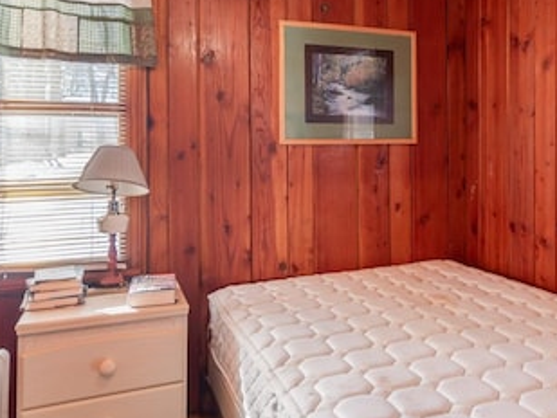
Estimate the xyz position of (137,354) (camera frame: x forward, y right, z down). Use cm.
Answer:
(212, -50, 52)

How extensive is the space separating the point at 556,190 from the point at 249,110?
5.09ft

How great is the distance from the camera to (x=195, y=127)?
260 centimetres

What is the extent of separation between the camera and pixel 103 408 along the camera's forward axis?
2099 millimetres

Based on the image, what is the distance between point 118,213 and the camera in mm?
2351

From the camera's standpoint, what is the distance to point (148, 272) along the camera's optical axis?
8.54 feet

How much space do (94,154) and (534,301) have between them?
1.92 m

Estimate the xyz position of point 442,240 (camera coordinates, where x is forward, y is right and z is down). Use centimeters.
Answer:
(308, 99, 18)

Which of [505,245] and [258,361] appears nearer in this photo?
[258,361]

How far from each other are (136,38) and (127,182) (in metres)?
0.69

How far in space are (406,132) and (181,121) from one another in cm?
125

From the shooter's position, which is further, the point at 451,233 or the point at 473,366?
the point at 451,233

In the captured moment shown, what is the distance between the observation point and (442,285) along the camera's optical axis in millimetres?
2441

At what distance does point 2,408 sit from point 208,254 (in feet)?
3.30

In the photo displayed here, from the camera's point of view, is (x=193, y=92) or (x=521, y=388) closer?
(x=521, y=388)

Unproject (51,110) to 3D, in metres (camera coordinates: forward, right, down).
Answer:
(2.43, -0.98, -0.45)

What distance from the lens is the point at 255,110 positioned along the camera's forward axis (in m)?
2.69

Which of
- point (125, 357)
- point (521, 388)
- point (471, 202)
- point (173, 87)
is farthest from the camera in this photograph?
point (471, 202)

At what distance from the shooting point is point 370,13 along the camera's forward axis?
2.80 m

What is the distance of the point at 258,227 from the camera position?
2756 mm

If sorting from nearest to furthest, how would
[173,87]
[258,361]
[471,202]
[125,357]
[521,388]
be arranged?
[521,388] → [258,361] → [125,357] → [173,87] → [471,202]

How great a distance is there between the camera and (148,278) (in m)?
2.37

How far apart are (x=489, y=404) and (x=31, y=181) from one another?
2023mm
